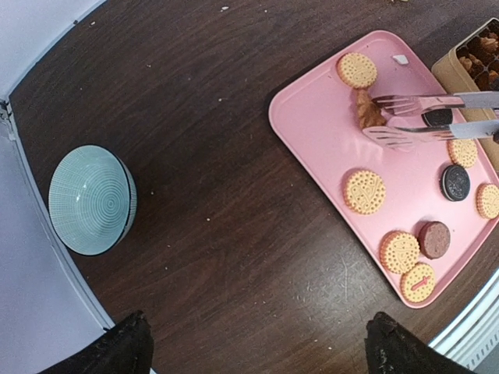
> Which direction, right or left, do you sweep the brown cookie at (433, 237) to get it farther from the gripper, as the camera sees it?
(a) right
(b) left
(a)
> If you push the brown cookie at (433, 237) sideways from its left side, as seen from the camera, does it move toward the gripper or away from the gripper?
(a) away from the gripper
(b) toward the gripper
(a)
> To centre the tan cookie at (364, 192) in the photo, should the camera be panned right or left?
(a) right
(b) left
(a)
